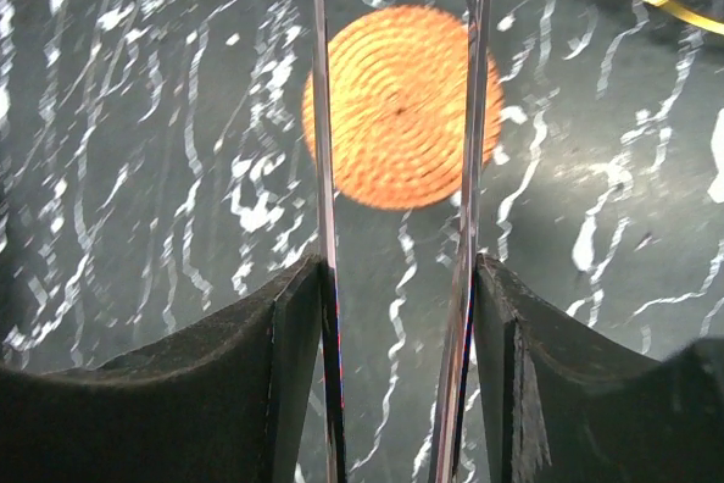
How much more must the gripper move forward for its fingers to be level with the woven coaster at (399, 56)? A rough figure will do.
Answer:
Estimated 0.16 m.
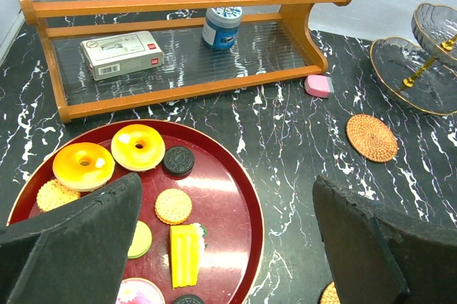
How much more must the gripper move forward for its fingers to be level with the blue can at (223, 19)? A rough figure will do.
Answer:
Estimated 0.41 m.
